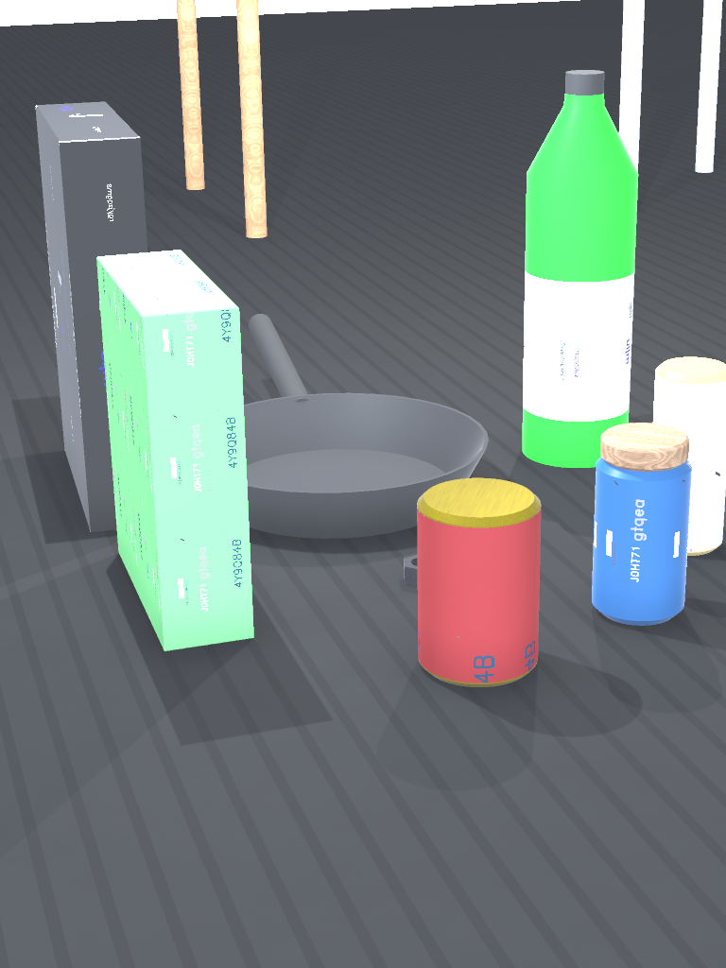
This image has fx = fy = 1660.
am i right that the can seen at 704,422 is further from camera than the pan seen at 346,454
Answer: No
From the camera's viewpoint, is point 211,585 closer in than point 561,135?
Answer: Yes
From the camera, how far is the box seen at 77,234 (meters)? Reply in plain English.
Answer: About 1.17 metres from the camera.
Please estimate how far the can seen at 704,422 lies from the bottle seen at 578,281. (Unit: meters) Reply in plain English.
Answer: About 0.21 metres.
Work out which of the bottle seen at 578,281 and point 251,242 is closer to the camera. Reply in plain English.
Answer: The bottle seen at 578,281 is closer.
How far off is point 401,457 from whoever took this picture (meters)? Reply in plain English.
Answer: It's roughly 1.38 metres from the lens.
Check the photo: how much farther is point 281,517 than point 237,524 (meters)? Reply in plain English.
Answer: The gap is 0.18 metres.
